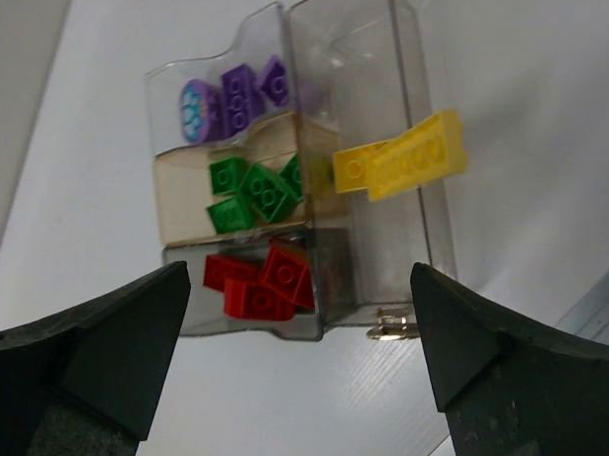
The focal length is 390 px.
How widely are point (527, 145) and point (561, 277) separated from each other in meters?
0.09

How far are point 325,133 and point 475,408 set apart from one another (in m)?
0.24

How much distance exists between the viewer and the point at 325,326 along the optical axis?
0.861 feet

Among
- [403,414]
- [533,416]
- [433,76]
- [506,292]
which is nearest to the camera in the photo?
[533,416]

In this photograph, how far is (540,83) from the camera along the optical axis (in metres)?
0.24

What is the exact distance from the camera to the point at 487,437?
0.278 ft

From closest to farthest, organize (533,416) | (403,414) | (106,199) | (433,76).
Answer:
(533,416) < (433,76) < (403,414) < (106,199)

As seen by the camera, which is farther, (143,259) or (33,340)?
(143,259)

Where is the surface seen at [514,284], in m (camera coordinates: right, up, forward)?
(0.141, -0.038, 0.256)

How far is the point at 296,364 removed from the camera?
0.35 metres

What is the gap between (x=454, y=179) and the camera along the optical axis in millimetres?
274

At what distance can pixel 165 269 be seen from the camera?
0.14 meters

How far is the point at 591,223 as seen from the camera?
0.23 meters

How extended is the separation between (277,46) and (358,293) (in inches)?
8.30

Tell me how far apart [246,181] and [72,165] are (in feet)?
1.16

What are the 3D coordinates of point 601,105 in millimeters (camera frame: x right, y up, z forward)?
(179, 74, 226)

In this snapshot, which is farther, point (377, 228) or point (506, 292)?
point (377, 228)

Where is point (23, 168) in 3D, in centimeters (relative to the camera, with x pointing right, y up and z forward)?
(-46.7, 9.9, 64.8)

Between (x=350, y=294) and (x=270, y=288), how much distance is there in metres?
0.06

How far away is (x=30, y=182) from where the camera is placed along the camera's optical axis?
63.4 centimetres

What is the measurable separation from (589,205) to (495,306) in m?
0.18

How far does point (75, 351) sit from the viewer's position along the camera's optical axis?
82 millimetres

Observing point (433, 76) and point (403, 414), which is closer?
point (433, 76)
